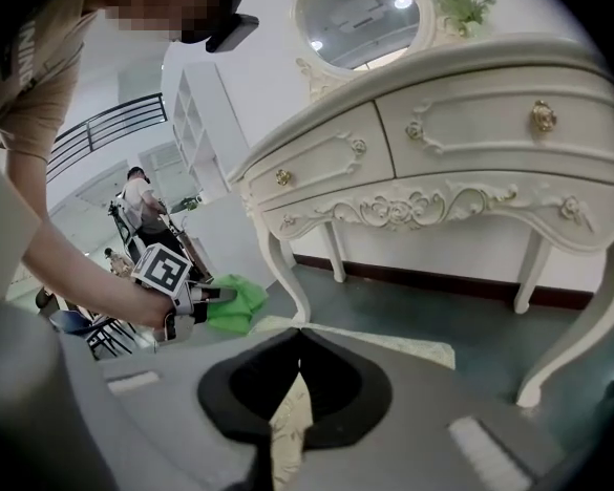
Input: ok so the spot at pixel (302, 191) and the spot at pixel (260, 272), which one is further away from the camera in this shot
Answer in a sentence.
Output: Depth comparison of the spot at pixel (302, 191) and the spot at pixel (260, 272): the farther is the spot at pixel (260, 272).
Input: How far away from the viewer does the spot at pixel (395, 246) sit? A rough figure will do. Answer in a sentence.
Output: The spot at pixel (395, 246) appears at a camera distance of 73 cm.
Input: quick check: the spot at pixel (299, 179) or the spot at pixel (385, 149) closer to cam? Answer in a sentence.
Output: Depth-wise, of the spot at pixel (299, 179) and the spot at pixel (385, 149), the nearer is the spot at pixel (385, 149).
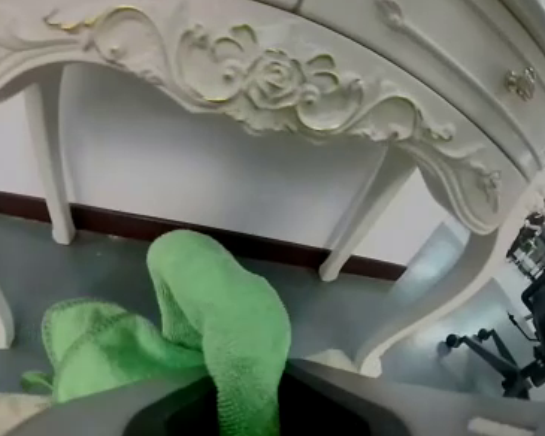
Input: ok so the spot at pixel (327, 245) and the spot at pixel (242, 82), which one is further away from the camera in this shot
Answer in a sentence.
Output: Depth comparison of the spot at pixel (327, 245) and the spot at pixel (242, 82): the farther is the spot at pixel (327, 245).
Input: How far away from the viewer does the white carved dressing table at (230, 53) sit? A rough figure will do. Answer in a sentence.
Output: The white carved dressing table at (230, 53) appears at a camera distance of 13 cm.
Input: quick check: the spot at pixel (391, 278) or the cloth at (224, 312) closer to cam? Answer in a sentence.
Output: Depth-wise, of the spot at pixel (391, 278) and the cloth at (224, 312), the nearer is the cloth at (224, 312).
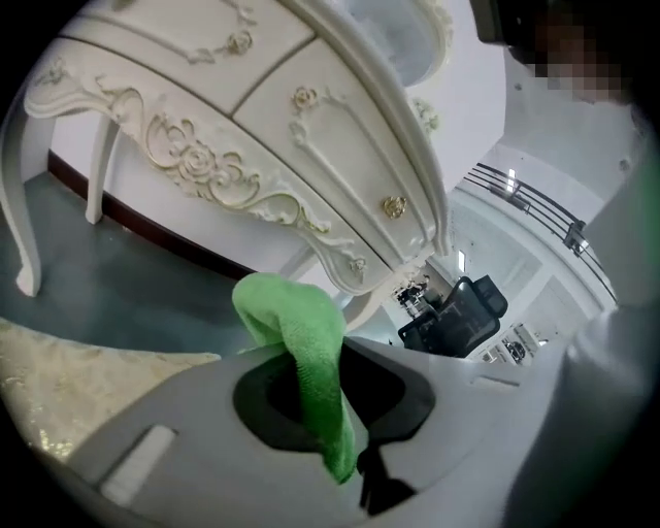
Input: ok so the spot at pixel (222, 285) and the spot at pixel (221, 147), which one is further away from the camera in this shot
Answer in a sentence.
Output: Depth comparison of the spot at pixel (222, 285) and the spot at pixel (221, 147): the farther is the spot at pixel (222, 285).
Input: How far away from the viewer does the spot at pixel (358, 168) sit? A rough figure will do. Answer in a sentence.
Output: The spot at pixel (358, 168) appears at a camera distance of 17 cm.
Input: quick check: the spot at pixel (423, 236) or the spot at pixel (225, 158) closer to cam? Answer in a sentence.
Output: Depth-wise, of the spot at pixel (423, 236) and the spot at pixel (225, 158), the nearer is the spot at pixel (225, 158).
